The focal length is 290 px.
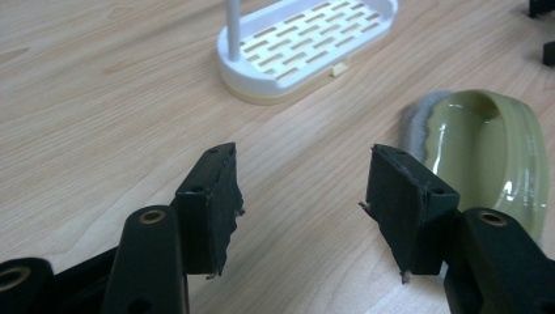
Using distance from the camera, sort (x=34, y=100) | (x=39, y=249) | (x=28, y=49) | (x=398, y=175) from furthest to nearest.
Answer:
(x=28, y=49)
(x=34, y=100)
(x=39, y=249)
(x=398, y=175)

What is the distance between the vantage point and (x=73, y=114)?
19.3cm

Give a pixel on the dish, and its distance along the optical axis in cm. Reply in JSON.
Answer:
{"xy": [498, 157], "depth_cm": 14.5}

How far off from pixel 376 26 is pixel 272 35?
0.299 feet

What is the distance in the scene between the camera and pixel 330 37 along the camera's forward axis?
0.767 feet

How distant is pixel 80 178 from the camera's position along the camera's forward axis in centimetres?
17.2

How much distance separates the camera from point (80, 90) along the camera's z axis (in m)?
0.202

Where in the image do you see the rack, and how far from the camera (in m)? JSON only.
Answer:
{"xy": [308, 45], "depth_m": 0.227}

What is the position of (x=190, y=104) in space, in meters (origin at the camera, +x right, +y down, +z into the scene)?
(-0.063, -0.039, 0.205)

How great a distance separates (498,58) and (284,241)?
0.262 m

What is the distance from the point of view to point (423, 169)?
8.4 centimetres

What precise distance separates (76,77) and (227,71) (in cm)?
11.4

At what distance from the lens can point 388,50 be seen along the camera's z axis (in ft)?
0.822

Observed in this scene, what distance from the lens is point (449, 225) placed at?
0.074 m

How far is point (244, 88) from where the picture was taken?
7.76 inches

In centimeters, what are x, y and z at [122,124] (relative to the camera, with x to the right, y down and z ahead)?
(-10.5, -2.2, 19.2)

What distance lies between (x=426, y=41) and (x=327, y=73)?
4.39 inches

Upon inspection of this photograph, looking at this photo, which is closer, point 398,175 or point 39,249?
point 398,175

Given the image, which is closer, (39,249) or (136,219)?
(136,219)
